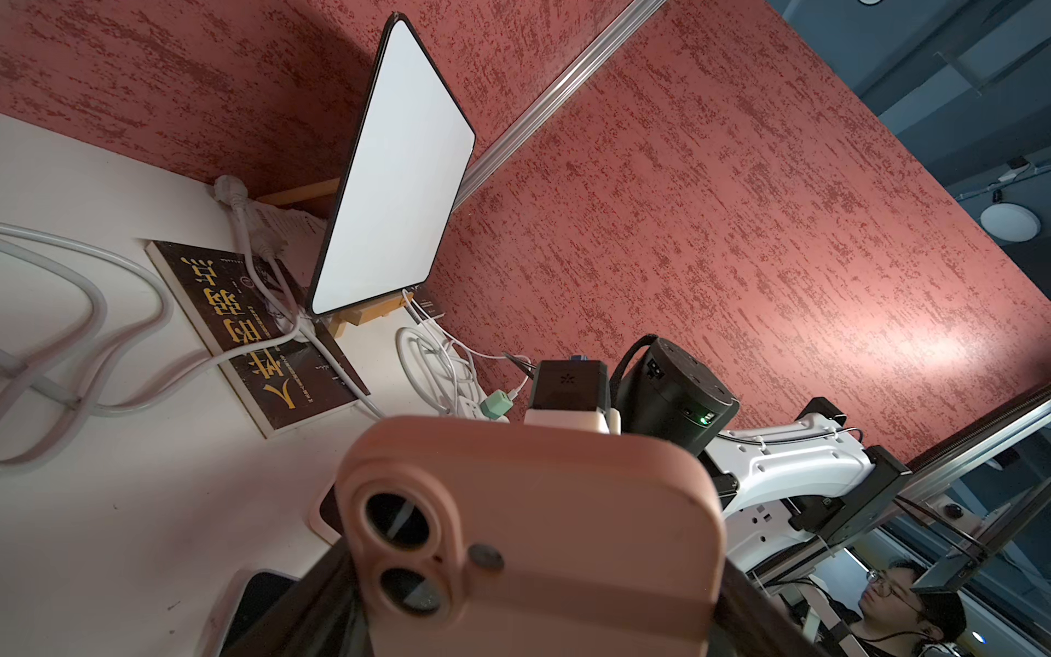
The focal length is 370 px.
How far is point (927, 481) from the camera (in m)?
0.69
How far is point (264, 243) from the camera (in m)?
0.46
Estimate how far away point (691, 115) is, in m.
0.77
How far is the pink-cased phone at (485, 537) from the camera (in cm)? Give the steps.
Real size ≈ 6.6 cm
Endpoints: (346, 537), (724, 537)
Size in the image = 724 - 346 = 378 px
Distance = focal length * real size / size in the image = 370 * 6.6 / 378 = 6.5 cm
